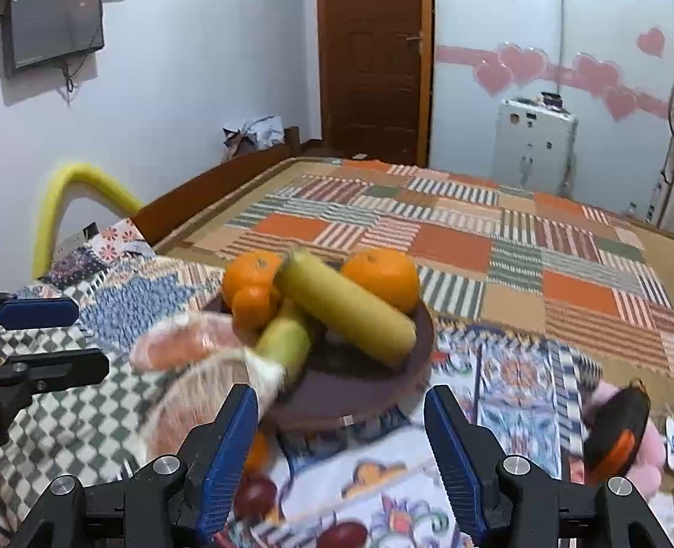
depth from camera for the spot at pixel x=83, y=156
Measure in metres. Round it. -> ~1.12 metres
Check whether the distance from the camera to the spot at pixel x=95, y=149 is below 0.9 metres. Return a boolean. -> false
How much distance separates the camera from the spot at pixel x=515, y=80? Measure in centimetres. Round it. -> ~160 centimetres
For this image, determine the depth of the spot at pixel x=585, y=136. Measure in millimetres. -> ~1555 millimetres
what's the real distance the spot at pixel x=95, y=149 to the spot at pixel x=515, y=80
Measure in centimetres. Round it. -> ~199 centimetres
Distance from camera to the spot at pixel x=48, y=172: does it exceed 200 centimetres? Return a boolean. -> false
